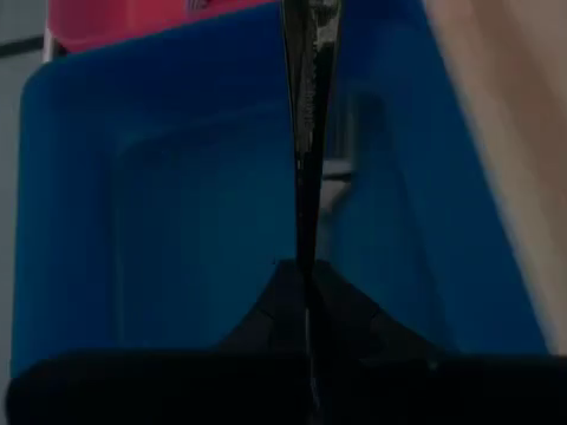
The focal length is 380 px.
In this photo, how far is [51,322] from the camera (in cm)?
15.7

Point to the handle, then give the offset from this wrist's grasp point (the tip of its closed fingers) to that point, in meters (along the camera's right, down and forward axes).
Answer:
[307, 253], offset (-0.002, -0.010, -0.009)

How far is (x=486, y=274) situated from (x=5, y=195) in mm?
1473

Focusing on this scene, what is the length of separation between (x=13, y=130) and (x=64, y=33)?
1406mm

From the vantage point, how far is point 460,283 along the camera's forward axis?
0.560ft

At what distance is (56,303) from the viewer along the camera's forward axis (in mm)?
161

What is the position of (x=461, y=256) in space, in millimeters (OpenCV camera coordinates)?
(77, 19, 166)

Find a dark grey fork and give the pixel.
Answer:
[307, 118]

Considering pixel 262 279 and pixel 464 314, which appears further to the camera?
pixel 262 279

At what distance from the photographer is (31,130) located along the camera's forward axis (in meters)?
0.169

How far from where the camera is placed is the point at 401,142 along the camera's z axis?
207 millimetres

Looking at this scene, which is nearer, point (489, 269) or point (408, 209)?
point (489, 269)

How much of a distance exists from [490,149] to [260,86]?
12.8 centimetres

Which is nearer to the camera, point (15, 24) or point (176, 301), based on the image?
point (176, 301)

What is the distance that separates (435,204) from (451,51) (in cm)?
10.1

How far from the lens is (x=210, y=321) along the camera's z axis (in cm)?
19.6

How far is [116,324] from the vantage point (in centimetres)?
19.8

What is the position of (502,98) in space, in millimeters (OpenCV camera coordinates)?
(120, -63, 211)

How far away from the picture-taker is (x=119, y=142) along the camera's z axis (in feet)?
0.743
